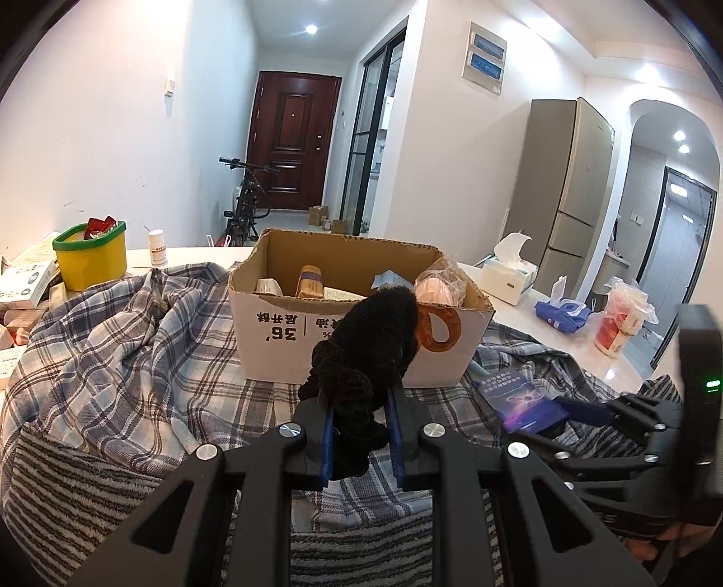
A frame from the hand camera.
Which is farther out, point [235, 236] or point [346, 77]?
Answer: point [346, 77]
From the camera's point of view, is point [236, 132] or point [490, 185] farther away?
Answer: point [236, 132]
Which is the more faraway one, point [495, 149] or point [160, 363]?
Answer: point [495, 149]
